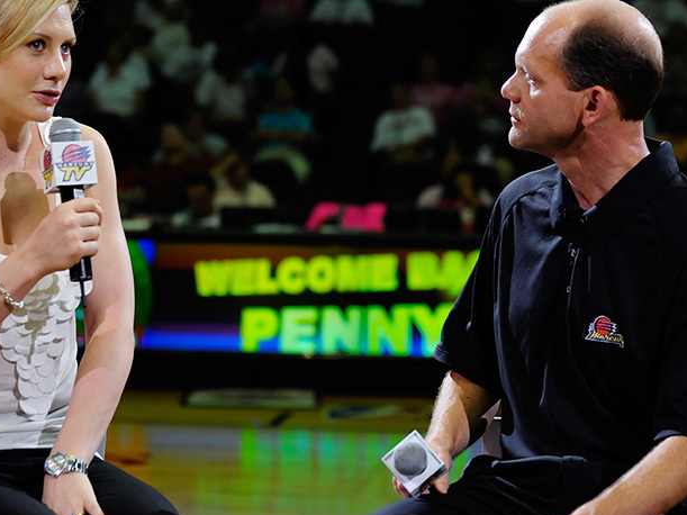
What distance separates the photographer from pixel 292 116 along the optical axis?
9100 millimetres

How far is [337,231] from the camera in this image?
20.8 ft

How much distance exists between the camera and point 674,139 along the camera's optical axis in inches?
327

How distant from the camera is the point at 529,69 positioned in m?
2.24

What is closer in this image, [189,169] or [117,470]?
[117,470]

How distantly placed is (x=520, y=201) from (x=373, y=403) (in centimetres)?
384

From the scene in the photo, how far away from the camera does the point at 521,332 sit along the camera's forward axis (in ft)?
7.52

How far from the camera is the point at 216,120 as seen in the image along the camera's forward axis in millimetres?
9335

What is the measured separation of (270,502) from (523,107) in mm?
2475

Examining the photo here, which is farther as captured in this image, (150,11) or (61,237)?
(150,11)

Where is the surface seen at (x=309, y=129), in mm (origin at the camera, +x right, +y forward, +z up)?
(-259, 9098, 979)

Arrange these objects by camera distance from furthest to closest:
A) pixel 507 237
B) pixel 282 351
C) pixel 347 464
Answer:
pixel 282 351 > pixel 347 464 > pixel 507 237

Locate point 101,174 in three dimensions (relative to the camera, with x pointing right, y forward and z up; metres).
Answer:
(-0.48, 2.34, 0.16)

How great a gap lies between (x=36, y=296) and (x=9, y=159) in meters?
0.29

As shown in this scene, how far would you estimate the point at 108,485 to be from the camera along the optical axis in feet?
7.04

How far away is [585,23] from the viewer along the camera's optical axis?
2.17m

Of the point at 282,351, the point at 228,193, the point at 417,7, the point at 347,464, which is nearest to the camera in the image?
the point at 347,464

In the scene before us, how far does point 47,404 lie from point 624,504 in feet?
3.50

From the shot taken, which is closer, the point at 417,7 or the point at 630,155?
the point at 630,155

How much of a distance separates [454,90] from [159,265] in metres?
3.72

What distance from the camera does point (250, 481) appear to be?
182 inches

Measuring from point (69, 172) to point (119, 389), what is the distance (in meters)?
0.45

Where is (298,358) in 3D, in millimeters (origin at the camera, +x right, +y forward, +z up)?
(-233, 6137, -520)
